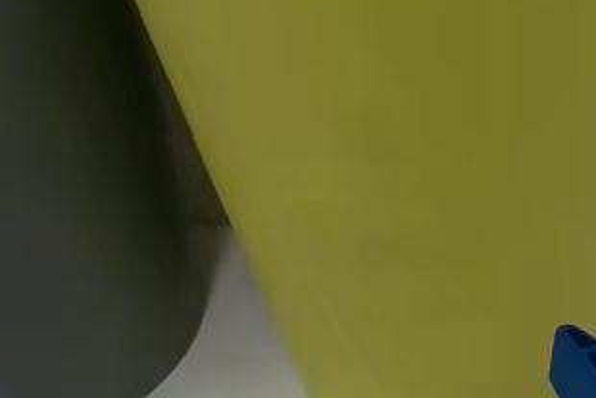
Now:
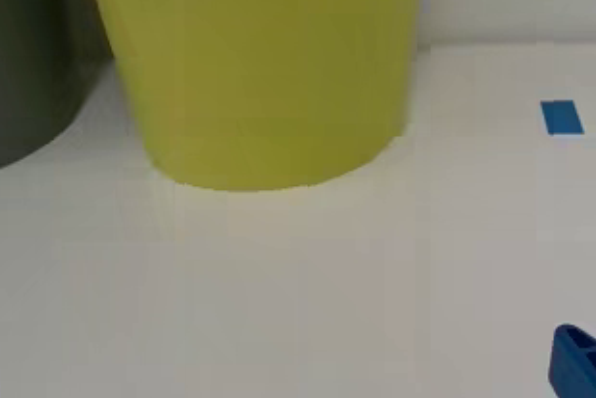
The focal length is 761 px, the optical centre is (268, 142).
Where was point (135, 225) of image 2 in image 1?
out of view
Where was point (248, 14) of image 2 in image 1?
[460, 266]
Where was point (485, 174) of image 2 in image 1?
out of view
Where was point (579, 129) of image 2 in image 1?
out of view
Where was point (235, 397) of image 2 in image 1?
out of view
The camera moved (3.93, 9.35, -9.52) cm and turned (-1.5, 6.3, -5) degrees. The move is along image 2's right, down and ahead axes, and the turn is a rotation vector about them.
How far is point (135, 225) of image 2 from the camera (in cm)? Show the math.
Same point in image 1: out of view, so can't triangulate
Depth ≈ 37.7 cm
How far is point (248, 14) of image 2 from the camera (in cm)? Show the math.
Same point in image 1: (460, 266)
Lens distortion: small
Without the rotation = (460, 266) rotated by (1.5, -6.3, 5) degrees = (362, 256)
Parallax in y = 256 - 14 = 242 px
Pixels from centre = 256 - 142 = 114 px
Depth = (focal length * move down - pixels from centre * move ahead) / parallax = (761 * 9.35 - 114 * (-9.52)) / 242 = (7115.35 - (-1085.28)) / 242 = 8200.63 / 242 = 33.9 cm
